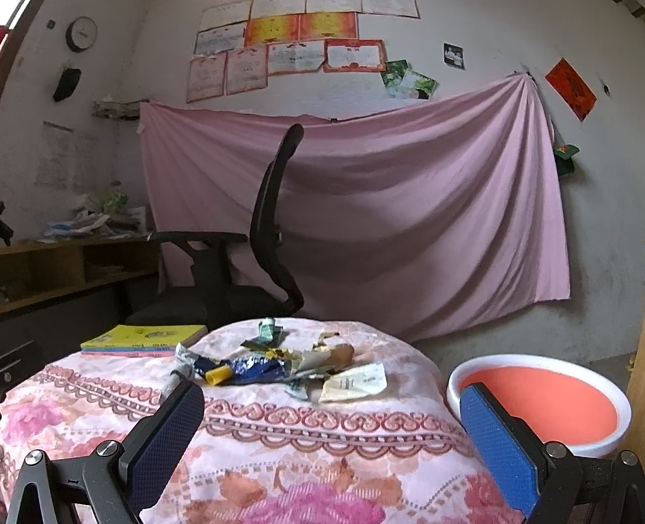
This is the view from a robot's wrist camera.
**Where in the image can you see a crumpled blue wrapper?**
257,368

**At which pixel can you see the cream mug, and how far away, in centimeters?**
no cream mug in this image

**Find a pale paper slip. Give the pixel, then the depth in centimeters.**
356,383, 28.9 centimeters

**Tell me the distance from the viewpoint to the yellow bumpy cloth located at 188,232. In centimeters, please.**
not in frame

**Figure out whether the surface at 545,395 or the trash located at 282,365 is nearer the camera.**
the trash located at 282,365

